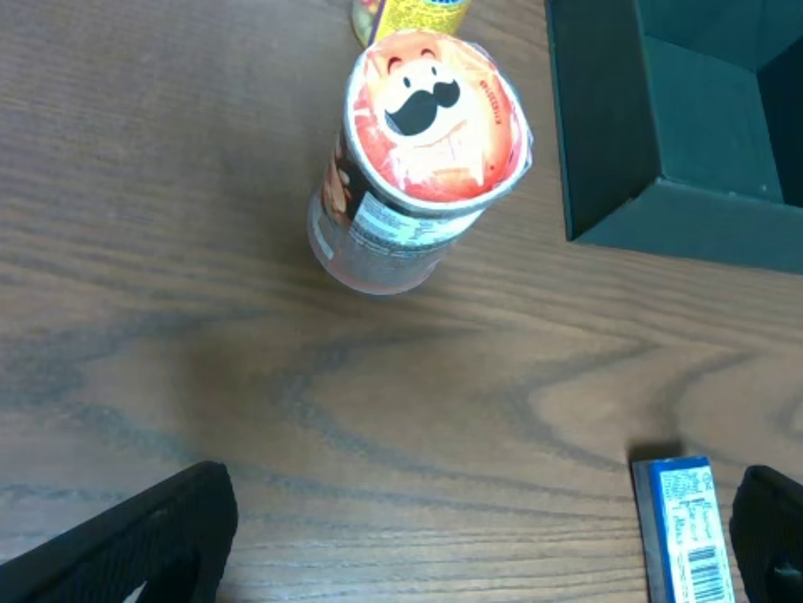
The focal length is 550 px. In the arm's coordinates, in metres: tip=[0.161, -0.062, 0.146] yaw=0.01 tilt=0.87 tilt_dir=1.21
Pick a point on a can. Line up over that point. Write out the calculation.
Can: at (432, 149)
Going straight down, the gripper lands at: (328, 490)
Error right in the image ≈ 0.011 m
Error up in the image ≈ 0.117 m
Image right, in the arm's axes = (cos(yaw), sin(yaw)) = (cos(0.01), sin(0.01)) = (1.000, 0.010)
Image up, in the arm's axes = (-sin(yaw), cos(yaw)) = (-0.010, 1.000)
Move = error right × image right + error up × image up = 0.011 × (1.000, 0.010) + 0.117 × (-0.010, 1.000) = (0.010, 0.117) m
Target = tip + move = (0.161, -0.062) + (0.010, 0.117) = (0.171, 0.055) m
Length of the move = √(0.010² + 0.117²) = 0.117 m
Lined up to begin with (within 0.02 m)? 0.117 ≥ 0.02, so no
